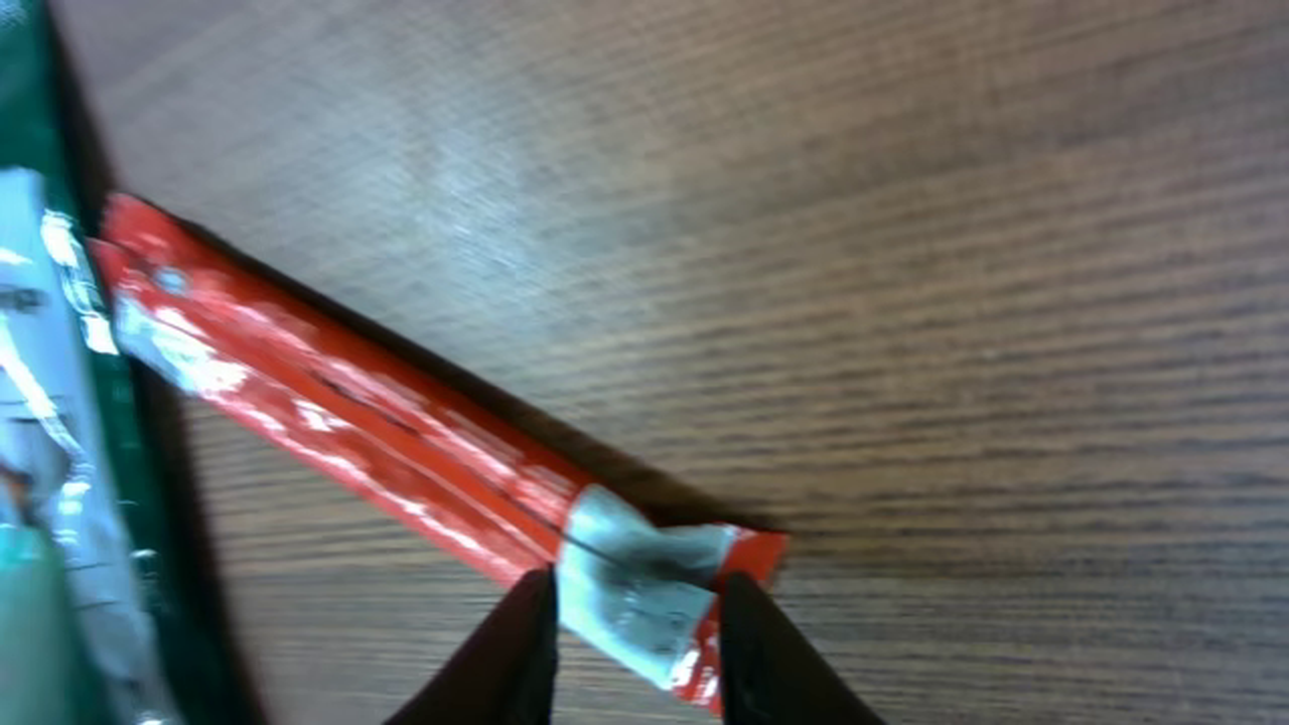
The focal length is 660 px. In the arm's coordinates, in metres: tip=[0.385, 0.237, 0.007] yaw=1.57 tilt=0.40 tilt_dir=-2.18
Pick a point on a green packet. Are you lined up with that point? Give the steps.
Green packet: at (77, 454)
Going straight down, the gripper lands at: (656, 569)
Gap right in the image: about -0.131 m
Gap up in the image: about 0.005 m
Image right, in the arm's axes = (cos(yaw), sin(yaw)) = (cos(1.57), sin(1.57)) = (0.001, 1.000)
Image up, in the arm's axes = (-sin(yaw), cos(yaw)) = (-1.000, 0.001)
Move = gap right * image right + gap up * image up = -0.131 * (0.001, 1.000) + 0.005 * (-1.000, 0.001) = (-0.005, -0.131) m
Goal = tip + move = (0.385, 0.237) + (-0.005, -0.131) = (0.380, 0.106) m
Distance to move = sqrt((-0.005)^2 + (-0.131)^2) = 0.131 m
Lined up (within 0.02 m)? 0.131 >= 0.02, so no
